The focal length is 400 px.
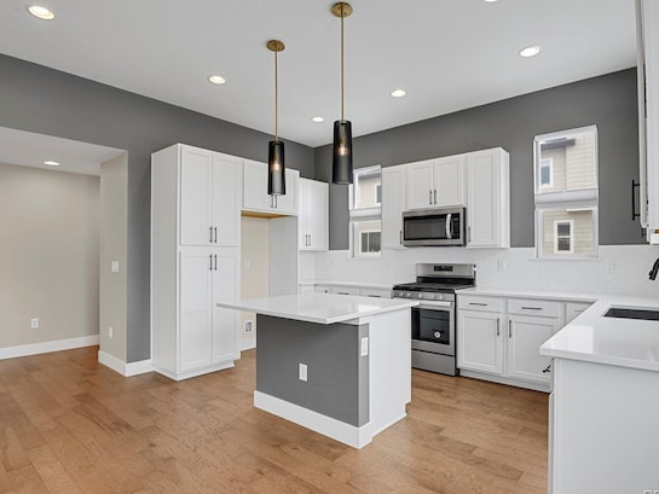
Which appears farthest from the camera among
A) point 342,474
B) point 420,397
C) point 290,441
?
point 420,397

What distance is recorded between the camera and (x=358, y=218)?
19.2 feet

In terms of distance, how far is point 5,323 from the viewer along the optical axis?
16.1 feet

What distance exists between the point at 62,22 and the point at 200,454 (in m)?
3.25

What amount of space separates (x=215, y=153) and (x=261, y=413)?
273cm

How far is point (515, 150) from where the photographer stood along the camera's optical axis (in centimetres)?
433

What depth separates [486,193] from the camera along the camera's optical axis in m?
4.27

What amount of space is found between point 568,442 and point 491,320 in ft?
8.36

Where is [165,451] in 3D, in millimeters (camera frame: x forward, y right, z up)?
(2597, -1064, -1323)

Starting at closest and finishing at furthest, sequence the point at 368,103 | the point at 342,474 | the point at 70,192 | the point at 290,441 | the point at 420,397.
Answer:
1. the point at 342,474
2. the point at 290,441
3. the point at 420,397
4. the point at 368,103
5. the point at 70,192

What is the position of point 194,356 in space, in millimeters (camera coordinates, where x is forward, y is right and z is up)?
(4146, -1398, -1138)

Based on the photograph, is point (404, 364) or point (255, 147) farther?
point (255, 147)

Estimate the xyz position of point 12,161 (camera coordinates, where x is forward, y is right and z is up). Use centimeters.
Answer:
(475, -372, 101)

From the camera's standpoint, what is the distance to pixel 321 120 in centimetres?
513

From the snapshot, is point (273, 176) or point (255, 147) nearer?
point (273, 176)

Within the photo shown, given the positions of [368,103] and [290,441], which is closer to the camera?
[290,441]

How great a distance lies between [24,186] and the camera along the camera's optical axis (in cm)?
508

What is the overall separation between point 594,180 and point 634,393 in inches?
127

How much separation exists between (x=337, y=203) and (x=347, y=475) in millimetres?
4259

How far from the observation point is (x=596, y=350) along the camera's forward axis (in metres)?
1.46

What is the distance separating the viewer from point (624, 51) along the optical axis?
3362 mm

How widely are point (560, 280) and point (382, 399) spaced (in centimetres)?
241

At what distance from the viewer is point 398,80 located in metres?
3.99
